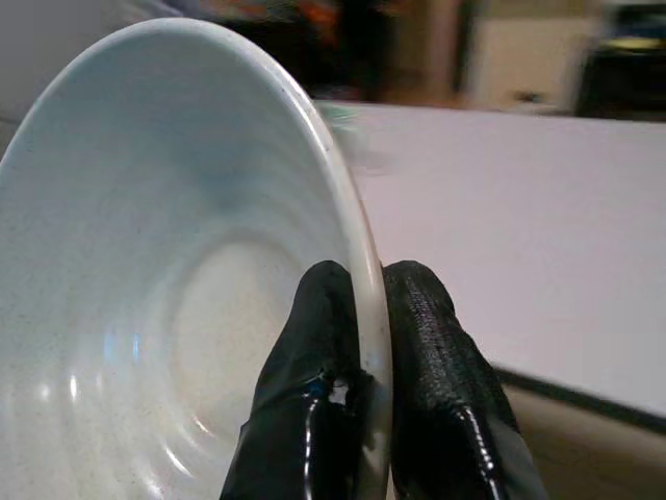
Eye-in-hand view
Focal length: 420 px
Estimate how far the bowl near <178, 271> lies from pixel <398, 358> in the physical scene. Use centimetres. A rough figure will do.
10

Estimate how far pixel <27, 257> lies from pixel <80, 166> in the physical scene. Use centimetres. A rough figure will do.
4

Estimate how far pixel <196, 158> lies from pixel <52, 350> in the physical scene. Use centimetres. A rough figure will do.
9

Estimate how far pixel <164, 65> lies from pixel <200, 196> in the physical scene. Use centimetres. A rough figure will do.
4

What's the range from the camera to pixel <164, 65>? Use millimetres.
108

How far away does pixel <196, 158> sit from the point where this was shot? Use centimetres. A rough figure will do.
13

